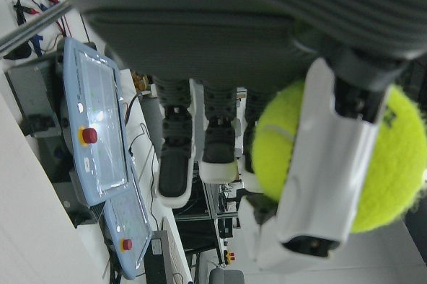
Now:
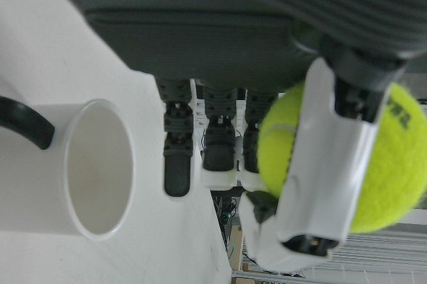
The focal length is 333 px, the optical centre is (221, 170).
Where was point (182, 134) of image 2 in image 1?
moved
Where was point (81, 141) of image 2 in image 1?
out of view
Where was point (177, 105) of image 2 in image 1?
moved
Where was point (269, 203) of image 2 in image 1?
on the gripper
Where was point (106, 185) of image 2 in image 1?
out of view
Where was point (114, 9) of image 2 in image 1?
on the gripper
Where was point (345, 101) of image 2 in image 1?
on the gripper
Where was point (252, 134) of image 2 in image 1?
moved
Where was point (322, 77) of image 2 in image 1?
on the gripper
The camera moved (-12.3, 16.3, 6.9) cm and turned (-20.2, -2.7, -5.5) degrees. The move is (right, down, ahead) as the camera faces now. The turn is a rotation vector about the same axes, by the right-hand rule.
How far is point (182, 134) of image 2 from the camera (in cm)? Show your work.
Same point in image 1: it moved, so can't triangulate
Estimated depth ≈ 17.8 cm
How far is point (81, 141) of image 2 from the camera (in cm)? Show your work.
Same point in image 1: out of view, so can't triangulate
Estimated depth ≈ 27.0 cm
